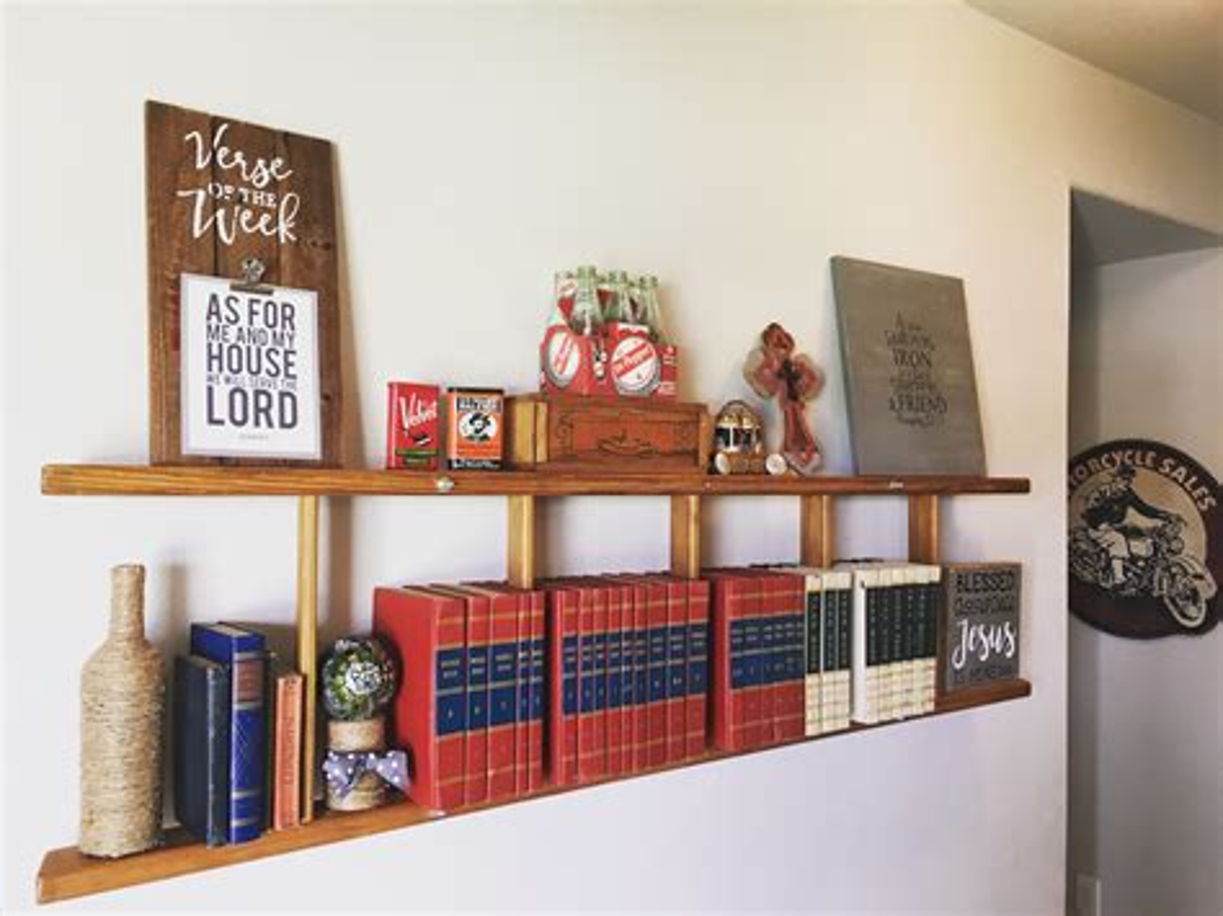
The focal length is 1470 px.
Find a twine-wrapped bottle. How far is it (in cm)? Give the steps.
Position in the image: (122, 731)
Edge pixels: (117, 855), (127, 566)
Size in the image = √((127 − 117)² + (855 − 566)²) = 289 px
Real size ≈ 30.6 cm
Distance = focal length × real size ÷ size in the image = 1470 × 30.6 ÷ 289 = 155.6 cm
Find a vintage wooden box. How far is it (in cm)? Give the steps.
Position in the image: (607, 434)
Edge pixels: (509, 429), (708, 437)
Size in the image = √((708 − 509)² + (437 − 429)²) = 199 px
Real size ≈ 25.4 cm
Distance = focal length × real size ÷ size in the image = 1470 × 25.4 ÷ 199 = 187.6 cm
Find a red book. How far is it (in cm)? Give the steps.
Position in the image: (427, 690)
Edge pixels: (416, 589), (442, 808)
Size in the image = √((442 − 416)² + (808 − 589)²) = 221 px
Real size ≈ 25.6 cm
Distance = focal length × real size ÷ size in the image = 1470 × 25.6 ÷ 221 = 170.3 cm
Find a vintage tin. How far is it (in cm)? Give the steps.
Position in the image: (414, 427)
Edge pixels: (411, 383), (414, 468)
Size in the image = √((414 − 411)² + (468 − 383)²) = 85 px
Real size ≈ 10.2 cm
Distance = focal length × real size ÷ size in the image = 1470 × 10.2 ÷ 85 = 176.4 cm
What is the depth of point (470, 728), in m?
1.72
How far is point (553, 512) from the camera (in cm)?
195.3
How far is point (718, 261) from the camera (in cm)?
212.0
